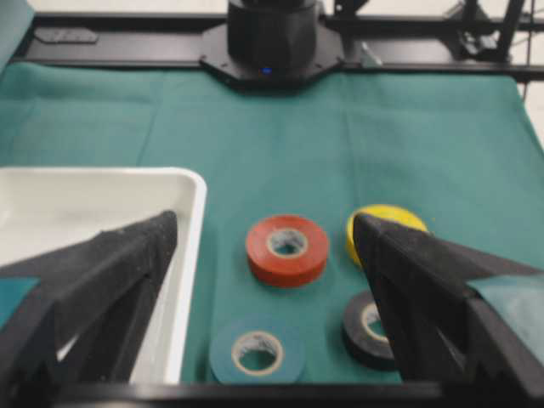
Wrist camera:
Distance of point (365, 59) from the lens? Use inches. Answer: 29.7 in
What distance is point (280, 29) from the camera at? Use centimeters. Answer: 69.4 cm
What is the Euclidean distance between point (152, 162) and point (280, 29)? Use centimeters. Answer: 24.7 cm
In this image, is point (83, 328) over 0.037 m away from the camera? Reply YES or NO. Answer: YES
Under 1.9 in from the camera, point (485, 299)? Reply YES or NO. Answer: NO
